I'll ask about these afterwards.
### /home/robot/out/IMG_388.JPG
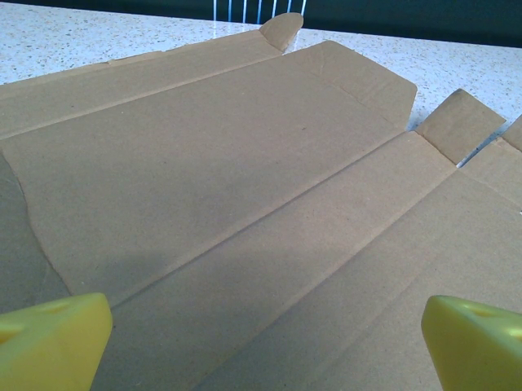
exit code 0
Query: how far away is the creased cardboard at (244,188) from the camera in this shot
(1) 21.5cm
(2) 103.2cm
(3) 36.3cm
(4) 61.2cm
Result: 1
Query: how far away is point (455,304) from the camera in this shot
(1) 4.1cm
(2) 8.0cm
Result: 2
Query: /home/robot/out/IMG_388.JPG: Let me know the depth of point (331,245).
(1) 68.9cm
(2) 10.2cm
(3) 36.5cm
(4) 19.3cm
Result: 4
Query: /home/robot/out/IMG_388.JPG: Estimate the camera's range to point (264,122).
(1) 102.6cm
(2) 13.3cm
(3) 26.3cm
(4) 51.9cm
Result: 3
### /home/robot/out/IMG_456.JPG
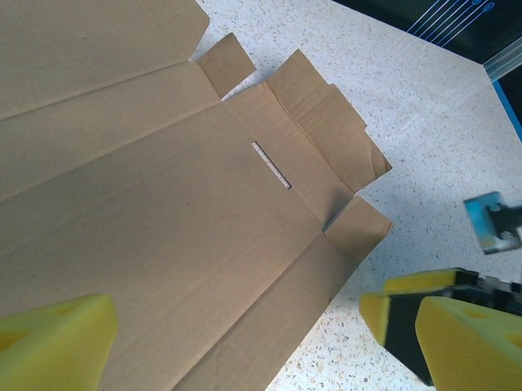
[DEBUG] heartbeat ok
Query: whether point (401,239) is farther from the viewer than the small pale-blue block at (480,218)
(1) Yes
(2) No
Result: 1
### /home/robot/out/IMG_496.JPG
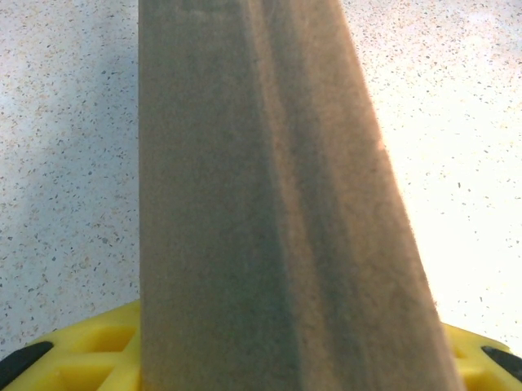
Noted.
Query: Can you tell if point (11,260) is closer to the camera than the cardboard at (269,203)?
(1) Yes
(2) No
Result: 2
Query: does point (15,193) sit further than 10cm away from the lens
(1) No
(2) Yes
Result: 2
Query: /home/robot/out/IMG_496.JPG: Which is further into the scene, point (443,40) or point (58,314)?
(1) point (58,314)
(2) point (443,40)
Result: 2
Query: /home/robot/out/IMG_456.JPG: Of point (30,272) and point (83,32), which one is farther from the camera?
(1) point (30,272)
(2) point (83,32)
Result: 2
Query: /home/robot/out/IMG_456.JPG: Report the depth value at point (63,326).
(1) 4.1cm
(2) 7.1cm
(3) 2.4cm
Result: 2
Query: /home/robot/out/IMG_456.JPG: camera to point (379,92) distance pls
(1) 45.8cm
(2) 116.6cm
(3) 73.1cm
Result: 1
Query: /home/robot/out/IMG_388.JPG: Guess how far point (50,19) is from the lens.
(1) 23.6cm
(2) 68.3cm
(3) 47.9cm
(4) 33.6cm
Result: 4
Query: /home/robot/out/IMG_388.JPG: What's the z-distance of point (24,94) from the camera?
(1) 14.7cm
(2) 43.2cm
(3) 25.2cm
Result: 3
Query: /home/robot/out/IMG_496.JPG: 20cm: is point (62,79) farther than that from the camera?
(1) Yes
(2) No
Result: 1
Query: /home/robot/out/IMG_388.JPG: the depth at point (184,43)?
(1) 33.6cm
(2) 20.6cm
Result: 1
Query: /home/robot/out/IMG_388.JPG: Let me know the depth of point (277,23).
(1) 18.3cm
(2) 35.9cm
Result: 2
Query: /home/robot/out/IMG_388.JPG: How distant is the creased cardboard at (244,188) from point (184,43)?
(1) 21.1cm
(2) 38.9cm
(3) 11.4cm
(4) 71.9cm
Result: 1
